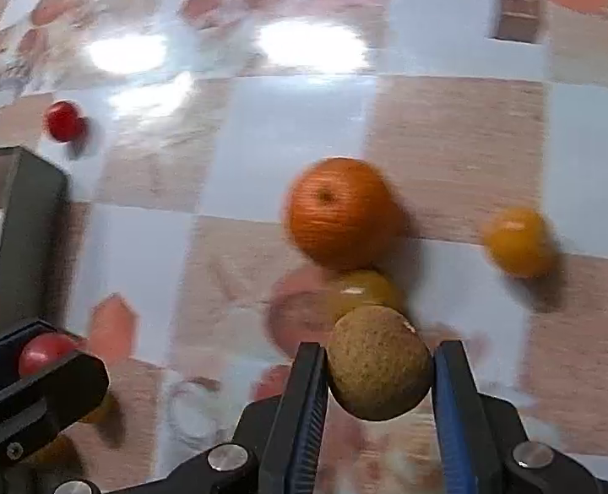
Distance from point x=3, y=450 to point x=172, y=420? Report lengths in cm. About 9.1cm
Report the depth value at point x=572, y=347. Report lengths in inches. About 5.7in
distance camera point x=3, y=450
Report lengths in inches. About 4.3in
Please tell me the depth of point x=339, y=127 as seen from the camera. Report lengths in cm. About 19.4cm
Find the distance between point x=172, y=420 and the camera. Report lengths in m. About 0.195m
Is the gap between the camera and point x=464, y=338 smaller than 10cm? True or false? False
